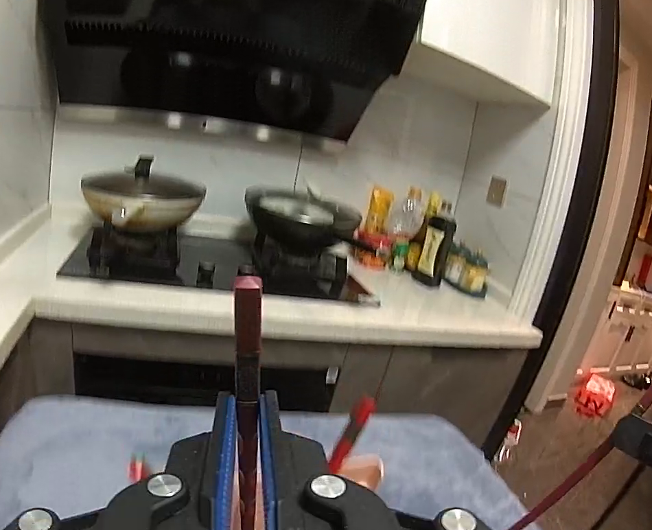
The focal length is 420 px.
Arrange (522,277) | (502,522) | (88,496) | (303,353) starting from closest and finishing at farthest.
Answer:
(88,496) < (502,522) < (303,353) < (522,277)

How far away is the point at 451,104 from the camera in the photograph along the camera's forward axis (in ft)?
4.807

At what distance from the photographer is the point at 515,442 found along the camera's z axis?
4.765 feet

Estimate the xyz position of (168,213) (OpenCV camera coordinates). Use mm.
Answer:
(-355, -121, 911)

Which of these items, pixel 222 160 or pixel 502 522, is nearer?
pixel 502 522

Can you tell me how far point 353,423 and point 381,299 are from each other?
0.775 meters

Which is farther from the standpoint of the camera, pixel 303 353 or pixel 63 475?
pixel 303 353

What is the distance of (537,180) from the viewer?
1202 millimetres

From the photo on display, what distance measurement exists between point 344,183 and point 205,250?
549mm

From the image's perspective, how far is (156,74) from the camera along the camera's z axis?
99.7 cm

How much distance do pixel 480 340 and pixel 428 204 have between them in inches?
19.50

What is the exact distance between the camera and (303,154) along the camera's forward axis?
52.87 inches

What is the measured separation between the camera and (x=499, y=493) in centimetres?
52.2

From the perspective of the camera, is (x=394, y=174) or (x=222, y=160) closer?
(x=222, y=160)

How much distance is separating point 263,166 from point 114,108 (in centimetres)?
50.0

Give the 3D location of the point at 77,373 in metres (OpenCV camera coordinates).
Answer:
(-0.511, 0.226, 0.748)

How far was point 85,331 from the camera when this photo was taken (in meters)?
0.719

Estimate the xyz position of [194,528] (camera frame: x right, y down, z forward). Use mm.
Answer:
(-22, 48, 63)

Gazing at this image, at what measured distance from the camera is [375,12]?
0.889 metres

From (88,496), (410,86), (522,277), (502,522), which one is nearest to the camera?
(88,496)

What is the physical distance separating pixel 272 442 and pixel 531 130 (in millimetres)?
1424

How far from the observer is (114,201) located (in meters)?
0.842

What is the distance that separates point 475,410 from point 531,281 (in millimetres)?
425
